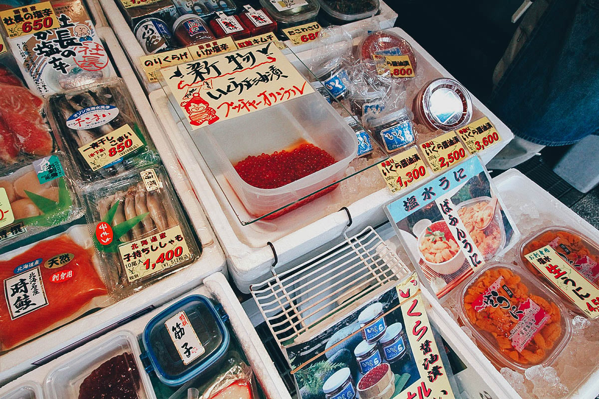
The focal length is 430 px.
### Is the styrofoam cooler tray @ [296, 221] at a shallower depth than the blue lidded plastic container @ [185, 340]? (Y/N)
N

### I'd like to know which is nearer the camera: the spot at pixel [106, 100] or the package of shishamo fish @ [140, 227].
the package of shishamo fish @ [140, 227]

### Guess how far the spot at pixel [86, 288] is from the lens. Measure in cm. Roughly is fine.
61cm

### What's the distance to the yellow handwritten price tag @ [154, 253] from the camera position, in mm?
633mm

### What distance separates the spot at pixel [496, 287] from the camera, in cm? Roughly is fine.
72cm

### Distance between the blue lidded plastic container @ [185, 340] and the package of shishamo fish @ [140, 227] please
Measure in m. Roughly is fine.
0.20m

